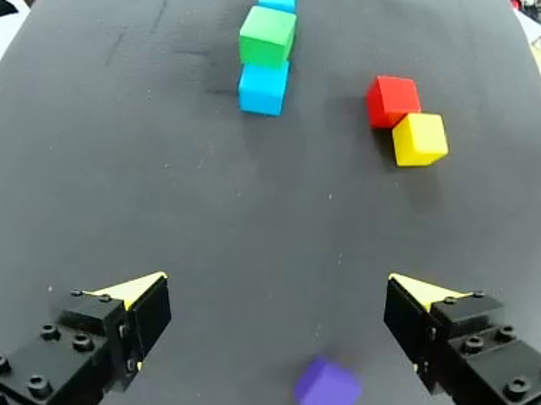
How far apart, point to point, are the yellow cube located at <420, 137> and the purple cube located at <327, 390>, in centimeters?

17.6cm.

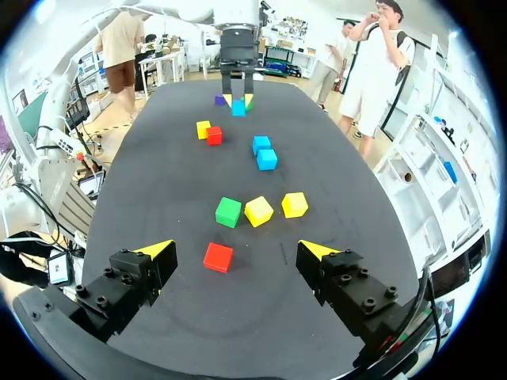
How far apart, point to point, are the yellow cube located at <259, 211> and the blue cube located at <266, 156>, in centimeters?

12.1cm.

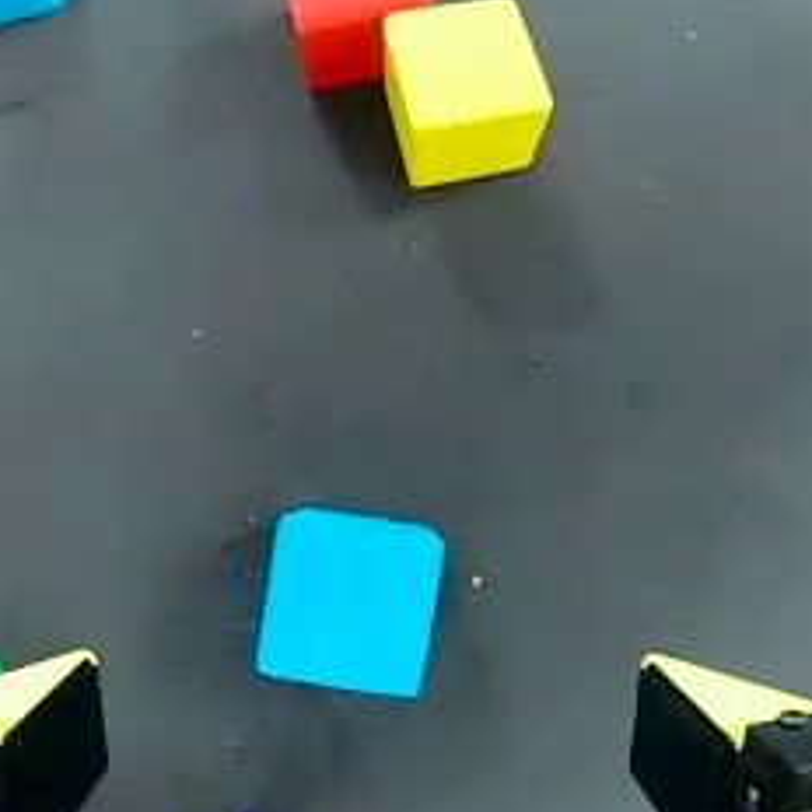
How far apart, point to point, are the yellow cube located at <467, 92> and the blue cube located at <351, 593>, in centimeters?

10.0cm.

